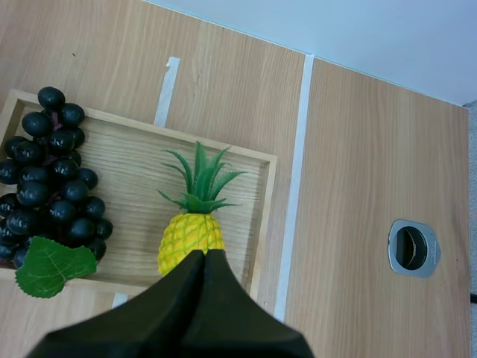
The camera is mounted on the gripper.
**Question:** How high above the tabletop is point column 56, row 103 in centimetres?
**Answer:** 4.1

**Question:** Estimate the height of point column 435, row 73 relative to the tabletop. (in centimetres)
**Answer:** 4.0

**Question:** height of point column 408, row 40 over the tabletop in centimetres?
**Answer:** 7.3

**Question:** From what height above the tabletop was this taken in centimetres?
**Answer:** 31.0

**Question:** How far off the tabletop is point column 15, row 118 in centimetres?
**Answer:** 1.9

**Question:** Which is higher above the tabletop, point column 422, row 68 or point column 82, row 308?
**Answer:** point column 422, row 68

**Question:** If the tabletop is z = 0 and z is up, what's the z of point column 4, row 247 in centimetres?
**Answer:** 3.5

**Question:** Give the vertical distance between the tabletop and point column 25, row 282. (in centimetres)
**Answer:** 5.3

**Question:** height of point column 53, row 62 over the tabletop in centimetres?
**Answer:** 0.0

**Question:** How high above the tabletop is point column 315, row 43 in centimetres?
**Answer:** 2.0

